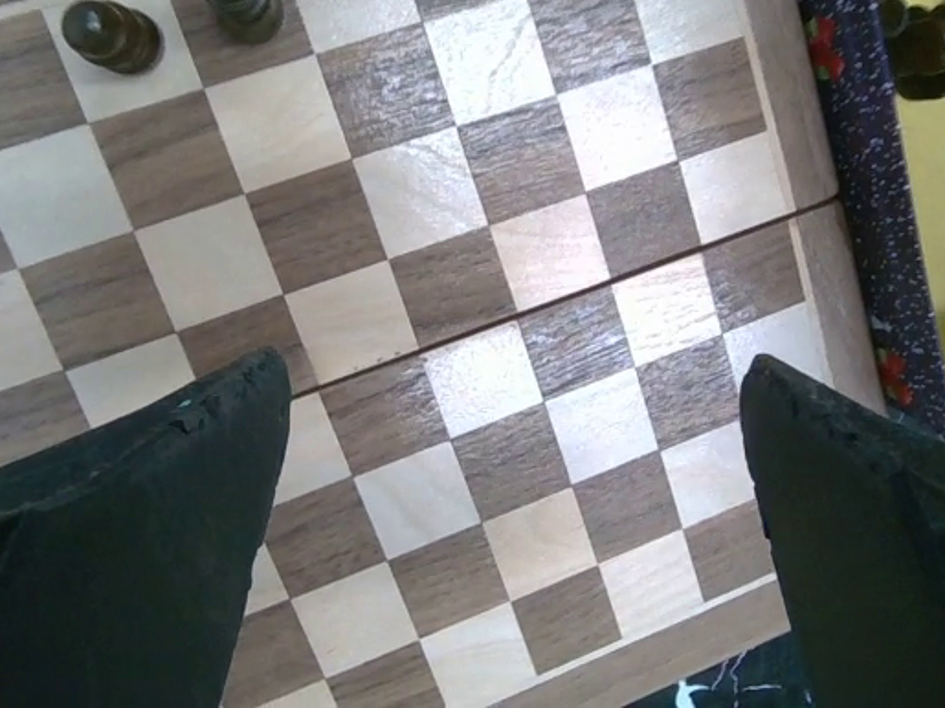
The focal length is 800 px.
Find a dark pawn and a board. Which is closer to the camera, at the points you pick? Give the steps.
Dark pawn: pixel (109, 33), depth ≈ 17.0 cm
Board: pixel (478, 193), depth ≈ 23.0 cm
Comparison: 17.0 < 23.0
Closer: dark pawn
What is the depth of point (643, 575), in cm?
26.2
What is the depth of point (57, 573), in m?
0.076
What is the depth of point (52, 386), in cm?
21.3
